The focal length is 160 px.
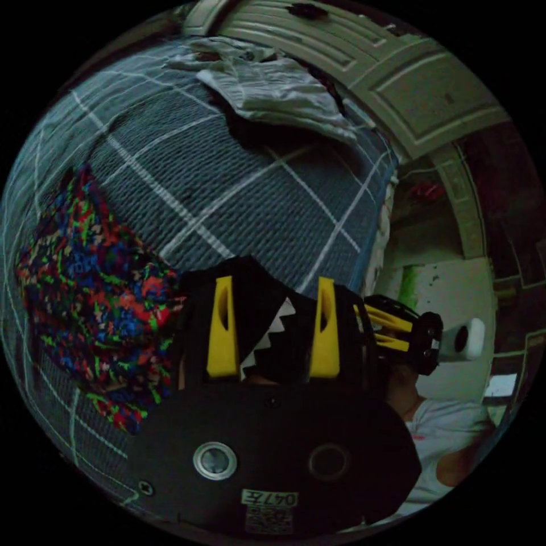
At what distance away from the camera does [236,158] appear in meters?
0.217

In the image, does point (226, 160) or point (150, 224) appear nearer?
point (150, 224)

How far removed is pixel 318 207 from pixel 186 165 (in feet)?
0.787

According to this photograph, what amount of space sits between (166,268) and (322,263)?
0.779ft

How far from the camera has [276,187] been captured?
24.4 cm

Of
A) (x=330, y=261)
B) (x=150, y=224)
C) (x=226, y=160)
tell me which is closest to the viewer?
(x=150, y=224)

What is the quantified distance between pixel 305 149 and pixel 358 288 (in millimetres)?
322

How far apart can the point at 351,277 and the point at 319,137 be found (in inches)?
13.28

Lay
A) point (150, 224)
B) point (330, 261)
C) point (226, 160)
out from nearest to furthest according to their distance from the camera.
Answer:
point (150, 224) < point (226, 160) < point (330, 261)

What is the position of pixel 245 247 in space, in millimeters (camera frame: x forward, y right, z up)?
(214, -41, 42)

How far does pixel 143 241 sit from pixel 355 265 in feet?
1.202

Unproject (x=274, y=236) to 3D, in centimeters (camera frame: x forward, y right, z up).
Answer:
(23.5, -0.1, 6.2)

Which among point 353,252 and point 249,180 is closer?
point 249,180

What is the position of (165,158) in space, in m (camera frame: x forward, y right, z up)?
(0.168, -0.167, 0.181)

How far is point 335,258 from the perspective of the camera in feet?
0.935

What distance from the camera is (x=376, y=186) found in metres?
0.407

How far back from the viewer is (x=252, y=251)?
218 mm

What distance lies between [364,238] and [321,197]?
0.143 m

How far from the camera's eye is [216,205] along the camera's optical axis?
200mm

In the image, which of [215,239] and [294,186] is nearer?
[215,239]

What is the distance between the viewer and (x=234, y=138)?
0.707ft

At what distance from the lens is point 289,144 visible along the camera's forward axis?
0.871 feet

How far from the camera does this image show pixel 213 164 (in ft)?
0.656
